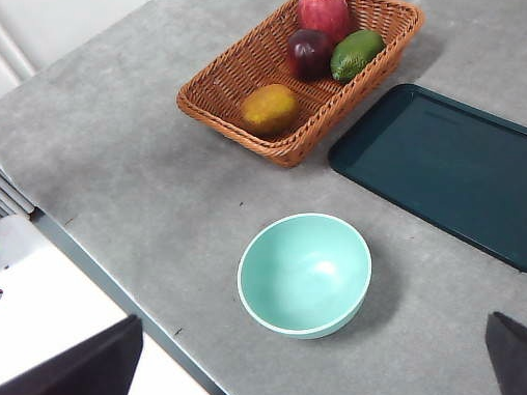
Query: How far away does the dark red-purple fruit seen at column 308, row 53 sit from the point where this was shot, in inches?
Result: 22.9 inches
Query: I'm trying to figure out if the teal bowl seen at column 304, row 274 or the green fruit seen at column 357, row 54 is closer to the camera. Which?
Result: the teal bowl
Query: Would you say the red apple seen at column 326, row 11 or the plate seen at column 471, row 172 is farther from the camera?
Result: the red apple
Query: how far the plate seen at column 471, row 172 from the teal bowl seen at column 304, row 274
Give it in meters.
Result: 0.211 meters
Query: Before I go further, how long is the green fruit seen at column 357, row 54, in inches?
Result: 2.9 inches
